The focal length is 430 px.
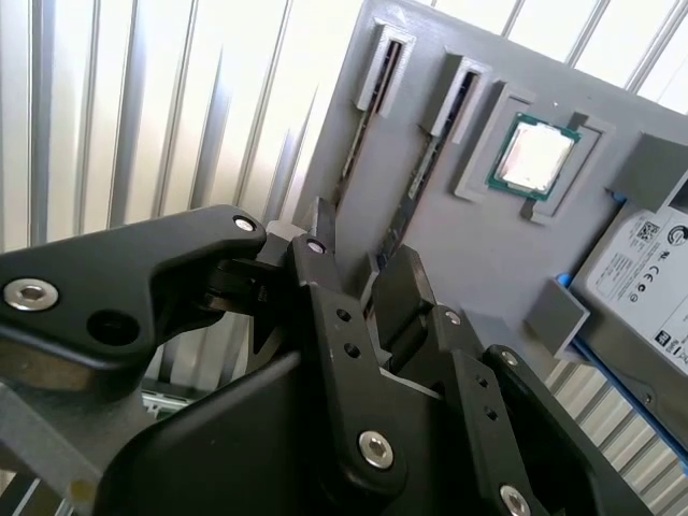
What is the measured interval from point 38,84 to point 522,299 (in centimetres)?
28.6

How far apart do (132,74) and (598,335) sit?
0.894 feet

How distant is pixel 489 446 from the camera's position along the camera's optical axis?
0.246 ft

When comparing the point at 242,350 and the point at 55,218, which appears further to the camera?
the point at 242,350

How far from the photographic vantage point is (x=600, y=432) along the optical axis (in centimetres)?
33.8

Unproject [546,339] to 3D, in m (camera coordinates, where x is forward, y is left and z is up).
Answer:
(0.250, -0.120, -0.048)

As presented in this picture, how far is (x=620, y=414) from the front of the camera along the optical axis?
330 millimetres

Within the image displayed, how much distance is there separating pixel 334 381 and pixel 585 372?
0.300 metres

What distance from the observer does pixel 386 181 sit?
0.736 ft

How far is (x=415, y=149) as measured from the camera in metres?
0.218

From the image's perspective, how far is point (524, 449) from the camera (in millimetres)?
97

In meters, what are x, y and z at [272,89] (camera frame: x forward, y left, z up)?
(0.205, 0.034, 0.081)

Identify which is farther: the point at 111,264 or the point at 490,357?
the point at 490,357

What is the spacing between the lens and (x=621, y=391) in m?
0.211

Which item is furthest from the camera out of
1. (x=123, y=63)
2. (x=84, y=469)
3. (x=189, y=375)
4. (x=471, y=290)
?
(x=189, y=375)

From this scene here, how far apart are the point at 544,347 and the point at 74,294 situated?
290mm

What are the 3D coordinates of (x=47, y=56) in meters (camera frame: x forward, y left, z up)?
(0.193, 0.135, 0.092)

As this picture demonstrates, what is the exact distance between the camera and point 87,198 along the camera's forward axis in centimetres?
22.4

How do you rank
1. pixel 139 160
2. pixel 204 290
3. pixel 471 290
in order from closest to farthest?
1. pixel 204 290
2. pixel 139 160
3. pixel 471 290

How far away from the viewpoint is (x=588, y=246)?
25.1 cm

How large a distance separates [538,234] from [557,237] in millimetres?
12

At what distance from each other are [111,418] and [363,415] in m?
0.037

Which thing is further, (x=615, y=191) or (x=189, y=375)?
(x=189, y=375)
